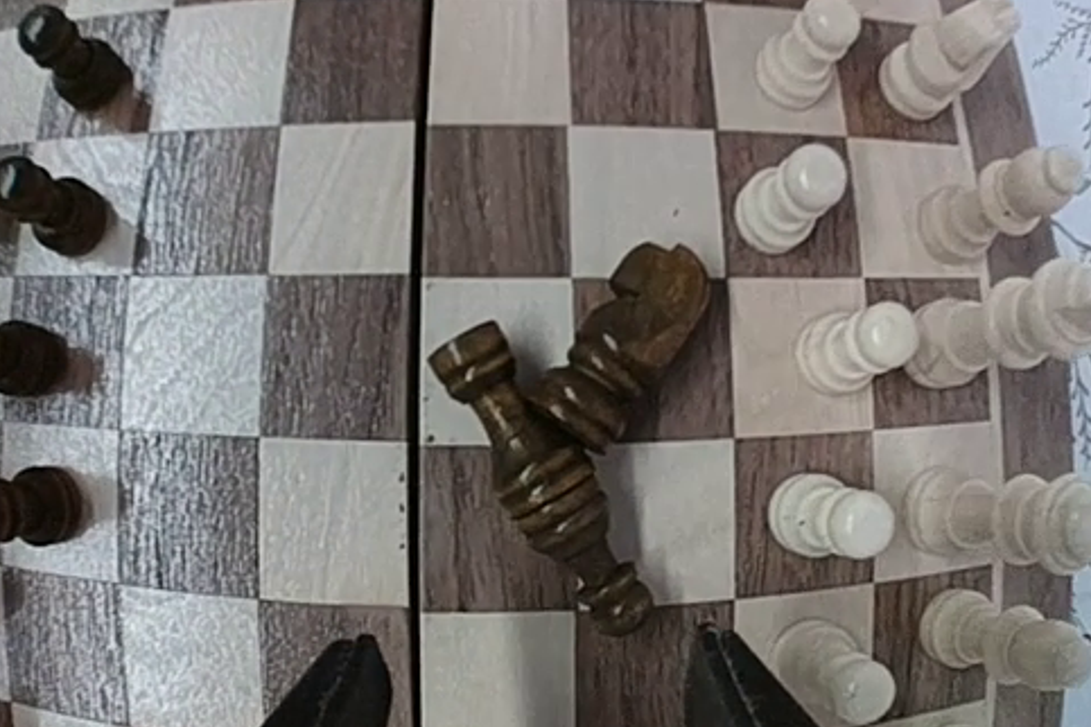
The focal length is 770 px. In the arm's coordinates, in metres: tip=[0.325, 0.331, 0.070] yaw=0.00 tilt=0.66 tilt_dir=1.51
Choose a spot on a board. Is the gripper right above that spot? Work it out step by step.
Board: pixel (443, 84)
Where the gripper would land: (521, 613)
Error right in the picture ≈ -0.013 m
Error up in the picture ≈ 0.101 m
Picture right, in the arm's axes = (cos(yaw), sin(yaw)) = (cos(0.00), sin(0.00)) = (1.000, 0.000)
Picture up, in the arm's axes = (-sin(yaw), cos(yaw)) = (0.000, 1.000)
Move = error right × picture right + error up × picture up = -0.013 × (1.000, 0.000) + 0.101 × (0.000, 1.000) = (-0.013, 0.101) m
Goal = tip + move = (0.325, 0.331) + (-0.013, 0.101) = (0.312, 0.432) m
Length of the move = √((-0.013)² + 0.101²) = 0.102 m
Lined up (within 0.02 m)? 0.102 ≥ 0.02, so no
